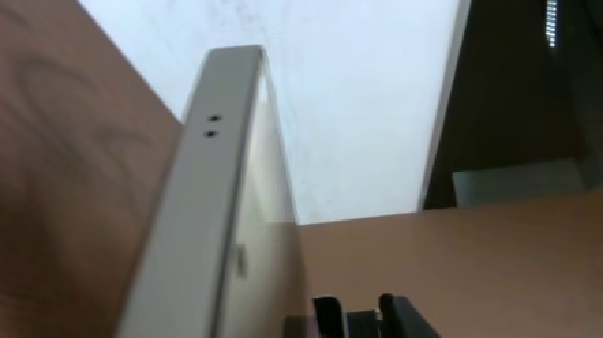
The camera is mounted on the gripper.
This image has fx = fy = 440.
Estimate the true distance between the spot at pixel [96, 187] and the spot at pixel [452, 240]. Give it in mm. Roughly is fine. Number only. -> 761
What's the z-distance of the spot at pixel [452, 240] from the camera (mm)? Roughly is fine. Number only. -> 956
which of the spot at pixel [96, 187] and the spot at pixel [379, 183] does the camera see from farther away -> spot at pixel [379, 183]
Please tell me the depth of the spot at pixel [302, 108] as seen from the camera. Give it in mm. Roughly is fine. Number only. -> 600
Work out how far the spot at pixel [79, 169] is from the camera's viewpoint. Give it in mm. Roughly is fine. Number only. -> 394
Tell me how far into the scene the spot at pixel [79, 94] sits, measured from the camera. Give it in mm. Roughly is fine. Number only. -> 404
